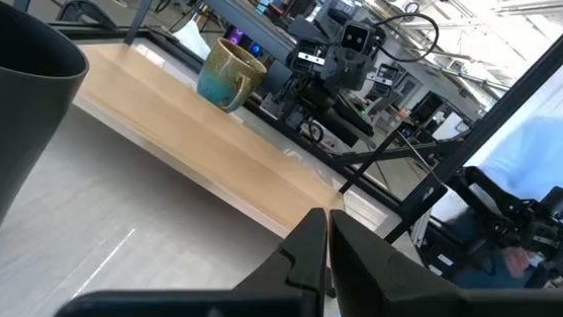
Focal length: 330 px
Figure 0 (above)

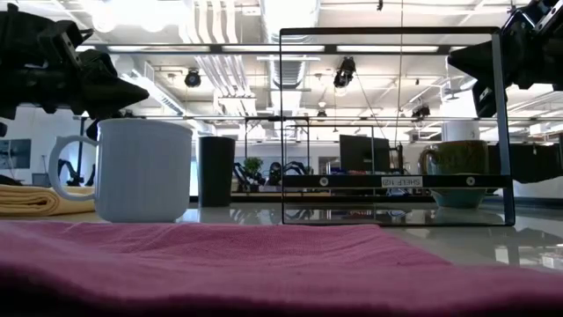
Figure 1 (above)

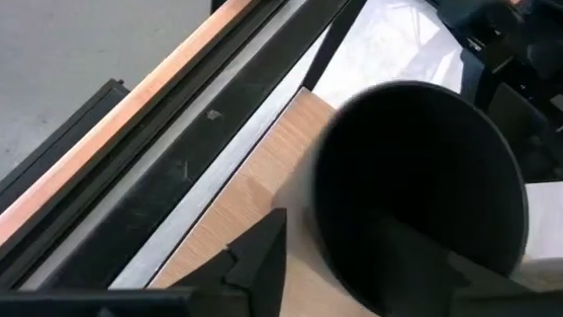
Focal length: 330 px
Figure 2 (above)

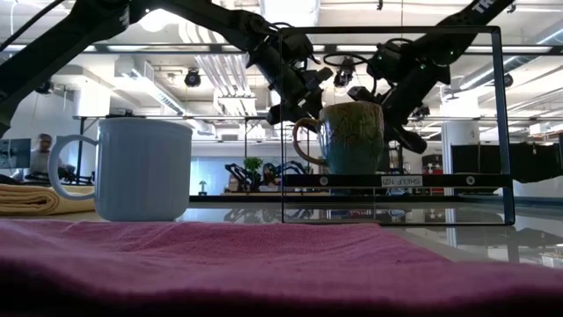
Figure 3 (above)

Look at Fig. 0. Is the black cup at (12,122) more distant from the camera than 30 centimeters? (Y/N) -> N
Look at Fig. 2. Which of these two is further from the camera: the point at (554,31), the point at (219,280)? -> the point at (554,31)
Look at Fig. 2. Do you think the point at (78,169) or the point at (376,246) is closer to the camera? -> the point at (376,246)
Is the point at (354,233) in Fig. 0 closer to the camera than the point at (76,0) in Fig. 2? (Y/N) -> Y
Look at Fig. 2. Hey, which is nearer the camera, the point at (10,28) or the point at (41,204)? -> the point at (41,204)
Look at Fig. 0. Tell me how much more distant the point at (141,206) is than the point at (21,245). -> 8.7 centimeters
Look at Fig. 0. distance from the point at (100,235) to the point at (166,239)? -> 5.4 centimeters
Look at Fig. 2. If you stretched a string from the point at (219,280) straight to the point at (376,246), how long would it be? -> 4.9 centimeters
